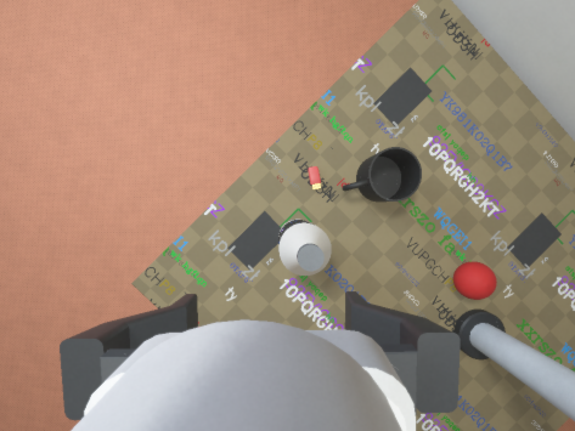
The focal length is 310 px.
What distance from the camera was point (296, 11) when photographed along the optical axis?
4.354 ft

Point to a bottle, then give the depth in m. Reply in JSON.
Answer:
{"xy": [306, 253], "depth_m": 0.342}

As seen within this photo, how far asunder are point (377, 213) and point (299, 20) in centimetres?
113.9

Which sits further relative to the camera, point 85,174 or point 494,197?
point 85,174

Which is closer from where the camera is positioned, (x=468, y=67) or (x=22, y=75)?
(x=468, y=67)

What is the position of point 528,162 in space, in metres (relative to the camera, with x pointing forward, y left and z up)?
(0.566, -0.449, 0.100)

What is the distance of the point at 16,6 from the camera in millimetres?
1286

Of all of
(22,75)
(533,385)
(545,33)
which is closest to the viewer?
(533,385)

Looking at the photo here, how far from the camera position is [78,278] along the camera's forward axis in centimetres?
132.5

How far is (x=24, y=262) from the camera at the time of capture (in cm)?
131.5

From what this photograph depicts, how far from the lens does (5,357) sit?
1.32 metres

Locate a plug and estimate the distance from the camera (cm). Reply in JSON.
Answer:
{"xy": [314, 177], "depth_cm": 54.4}

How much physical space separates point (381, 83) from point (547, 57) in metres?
0.27

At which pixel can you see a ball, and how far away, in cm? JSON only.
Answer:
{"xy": [474, 281], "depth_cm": 50.6}

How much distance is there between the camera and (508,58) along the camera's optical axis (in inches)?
22.21

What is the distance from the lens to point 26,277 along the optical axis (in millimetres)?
1317

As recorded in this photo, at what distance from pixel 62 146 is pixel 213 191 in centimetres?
64.5

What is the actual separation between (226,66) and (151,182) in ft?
1.94

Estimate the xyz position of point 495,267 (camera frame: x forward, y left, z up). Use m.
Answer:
(0.569, -0.392, -0.099)

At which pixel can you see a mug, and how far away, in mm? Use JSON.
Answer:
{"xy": [388, 175], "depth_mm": 553}

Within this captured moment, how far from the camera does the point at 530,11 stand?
0.48 meters
